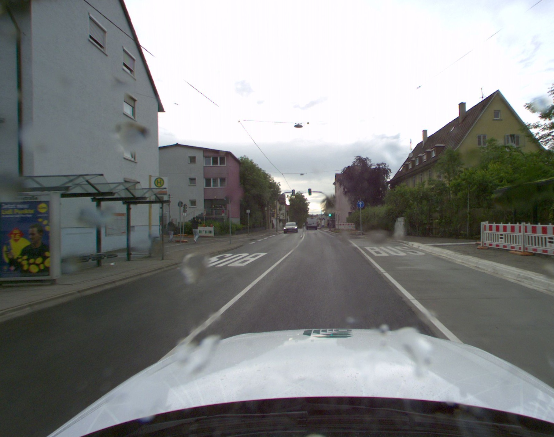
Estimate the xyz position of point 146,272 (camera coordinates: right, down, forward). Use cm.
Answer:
(-364, 152, 927)

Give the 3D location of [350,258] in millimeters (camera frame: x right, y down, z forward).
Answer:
(2920, 1518, 11213)

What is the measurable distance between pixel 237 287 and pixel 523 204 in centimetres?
1423

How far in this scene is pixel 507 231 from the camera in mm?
9785

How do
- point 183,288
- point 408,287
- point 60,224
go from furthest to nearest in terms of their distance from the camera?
point 60,224
point 183,288
point 408,287

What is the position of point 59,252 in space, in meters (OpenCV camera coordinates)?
(-5.01, 0.80, 7.93)

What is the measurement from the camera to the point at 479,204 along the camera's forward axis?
606 inches

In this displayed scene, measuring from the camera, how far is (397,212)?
2295 centimetres

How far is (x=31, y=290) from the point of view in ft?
23.7

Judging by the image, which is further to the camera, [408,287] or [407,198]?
[407,198]

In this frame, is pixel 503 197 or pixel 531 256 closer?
pixel 531 256

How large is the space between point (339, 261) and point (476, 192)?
10.5 m

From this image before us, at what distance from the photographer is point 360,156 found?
4398 centimetres

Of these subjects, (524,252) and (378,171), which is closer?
(524,252)

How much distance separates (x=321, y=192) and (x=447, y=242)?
30771mm

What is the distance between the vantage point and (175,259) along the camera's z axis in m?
11.9

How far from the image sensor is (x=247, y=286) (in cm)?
698

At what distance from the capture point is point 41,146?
44.3 ft

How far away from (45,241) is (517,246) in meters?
13.8

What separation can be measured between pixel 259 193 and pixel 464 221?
33.9 metres

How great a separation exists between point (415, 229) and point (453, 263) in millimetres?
13777

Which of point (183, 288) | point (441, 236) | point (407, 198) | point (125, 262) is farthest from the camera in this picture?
point (407, 198)

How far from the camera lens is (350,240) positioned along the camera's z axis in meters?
20.5
